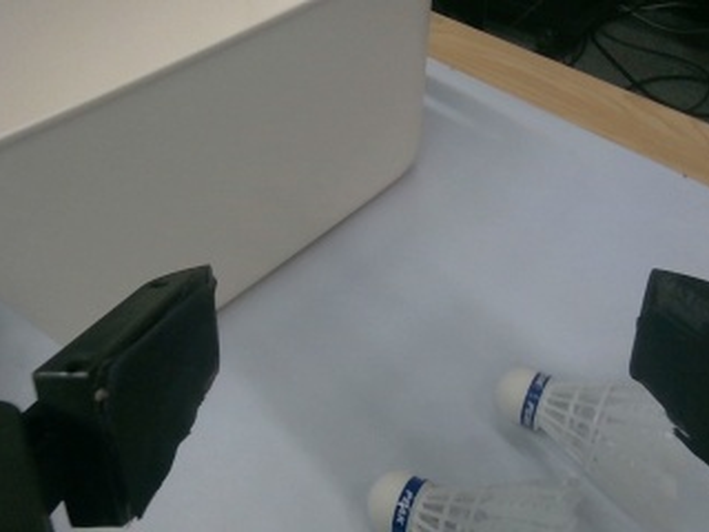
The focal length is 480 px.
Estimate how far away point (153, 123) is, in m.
0.168
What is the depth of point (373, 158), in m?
0.280
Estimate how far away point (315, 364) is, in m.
0.252
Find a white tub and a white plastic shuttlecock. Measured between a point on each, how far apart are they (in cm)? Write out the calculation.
White tub: pixel (149, 138), depth ≈ 17.1 cm
White plastic shuttlecock: pixel (413, 506), depth ≈ 18.5 cm
Gap in the image plane ≈ 16.7 cm
Depth gap = 18.5 - 17.1 = 1.4 cm
Straight-line distance = √(gap in the image plane² + depth gap²) = √(16.7² + 1.4²) = 16.8 cm
